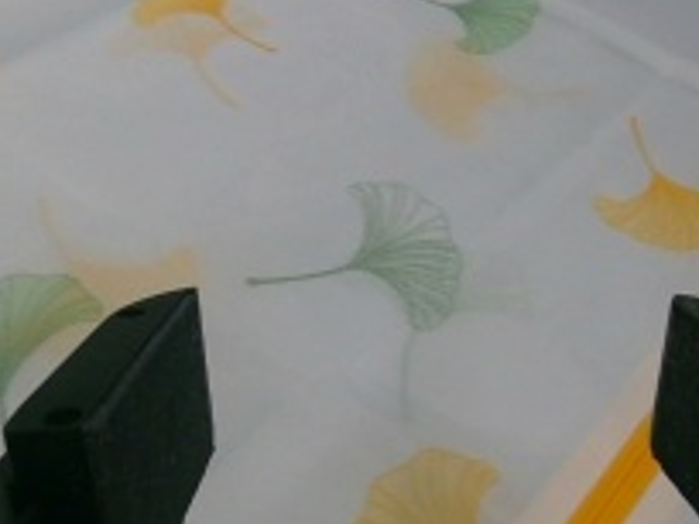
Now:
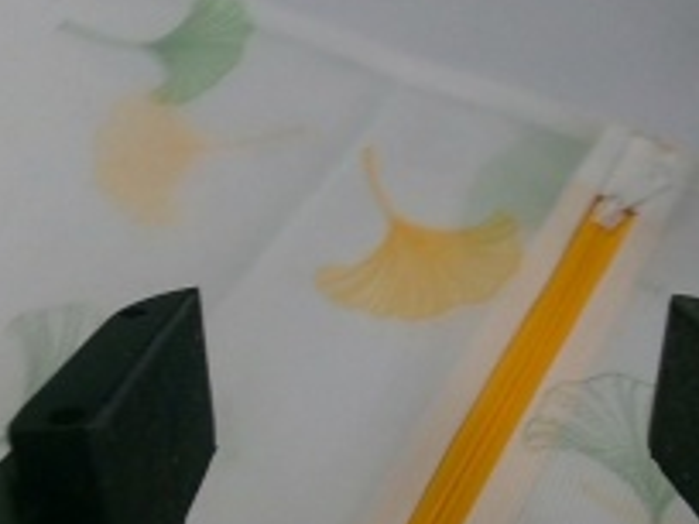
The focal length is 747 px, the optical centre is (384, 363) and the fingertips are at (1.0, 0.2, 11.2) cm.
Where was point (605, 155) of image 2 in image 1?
out of view
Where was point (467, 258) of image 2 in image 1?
out of view
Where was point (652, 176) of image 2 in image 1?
out of view
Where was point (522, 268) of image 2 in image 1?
out of view
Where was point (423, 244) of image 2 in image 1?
[679, 197]
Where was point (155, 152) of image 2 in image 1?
[459, 87]
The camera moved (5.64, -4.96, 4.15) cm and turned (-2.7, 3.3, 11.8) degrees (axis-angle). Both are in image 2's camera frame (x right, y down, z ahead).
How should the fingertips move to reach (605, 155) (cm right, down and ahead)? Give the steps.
Match in image 1: out of view, so can't triangulate
Depth by eye ≈ 21.2 cm
Right of the camera = (x - centre x) · depth / focal length = (605 - 384) · 21.2 / 747 = 6.3 cm
Down from the camera = (y - centre y) · depth / focal length = (155 - 363) · 21.2 / 747 = -5.9 cm
Offset = (right, down, depth) - fingertips = (6.3, -5.9, 21.2) - (1.0, 0.2, 11.2) = (5.3, -6.1, 10.0) cm
Would closing now pinch that exact spot? no
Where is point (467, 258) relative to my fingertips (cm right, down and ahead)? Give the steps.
Match in image 1: out of view, so can't triangulate
Depth by eye ≈ 19.5 cm
Right of the camera = (x - centre x) · depth / focal length = (467 - 384) · 19.5 / 747 = 2.2 cm
Down from the camera = (y - centre y) · depth / focal length = (258 - 363) · 19.5 / 747 = -2.7 cm
Offset = (right, down, depth) - fingertips = (2.2, -2.7, 19.5) - (1.0, 0.2, 11.2) = (1.2, -2.9, 8.3) cm
Would closing now pinch that exact spot? no
